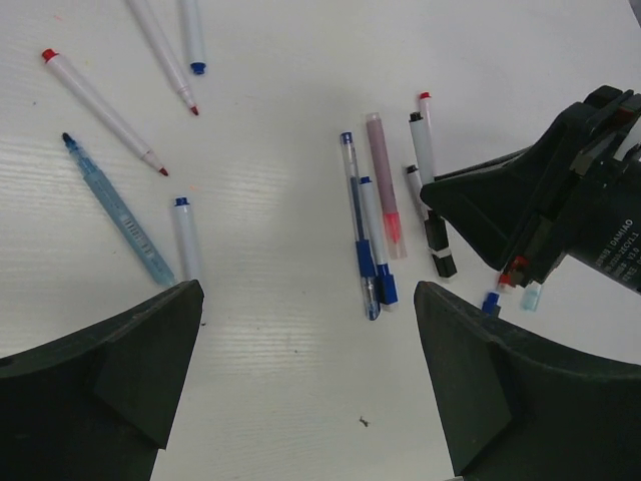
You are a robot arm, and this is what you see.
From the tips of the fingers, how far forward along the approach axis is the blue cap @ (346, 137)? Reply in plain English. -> It's 6.7 inches.
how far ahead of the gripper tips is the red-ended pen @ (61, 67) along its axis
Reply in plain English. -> 5.1 inches forward.
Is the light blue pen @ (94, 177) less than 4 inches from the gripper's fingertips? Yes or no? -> No
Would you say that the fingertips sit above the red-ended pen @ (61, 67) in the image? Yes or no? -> No.
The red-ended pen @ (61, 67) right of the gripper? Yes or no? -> No
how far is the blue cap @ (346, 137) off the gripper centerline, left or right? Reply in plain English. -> 0.9 inches to the right, more or less.
